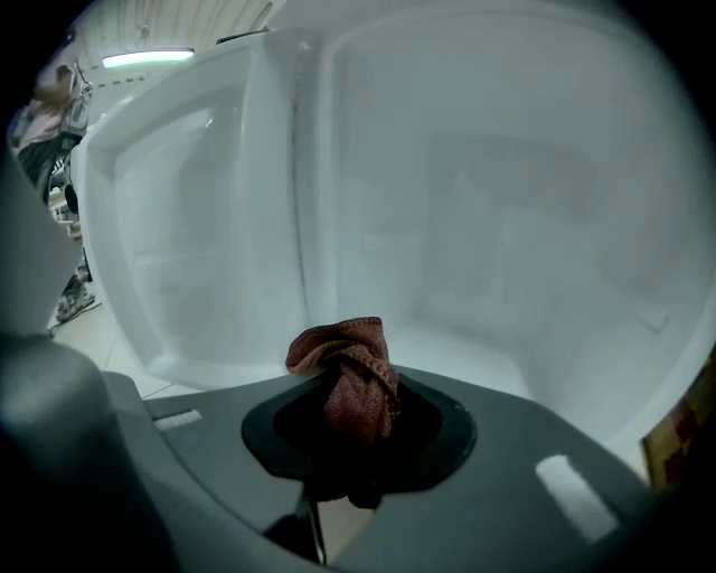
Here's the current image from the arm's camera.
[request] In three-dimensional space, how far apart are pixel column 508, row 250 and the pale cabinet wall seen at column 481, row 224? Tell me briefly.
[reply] About 46mm apart.
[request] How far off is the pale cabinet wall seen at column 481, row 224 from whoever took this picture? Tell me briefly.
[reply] Looks like 176mm.
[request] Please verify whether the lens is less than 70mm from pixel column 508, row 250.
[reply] no
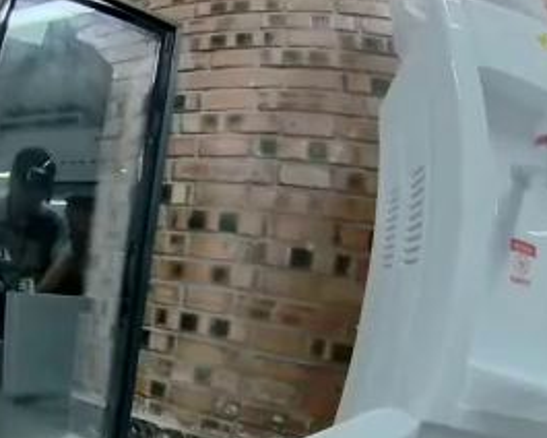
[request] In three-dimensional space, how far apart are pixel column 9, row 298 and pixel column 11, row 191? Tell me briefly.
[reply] About 181mm apart.
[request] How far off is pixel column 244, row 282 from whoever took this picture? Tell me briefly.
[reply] Looks like 691mm.
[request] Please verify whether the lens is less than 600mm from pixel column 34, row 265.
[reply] yes
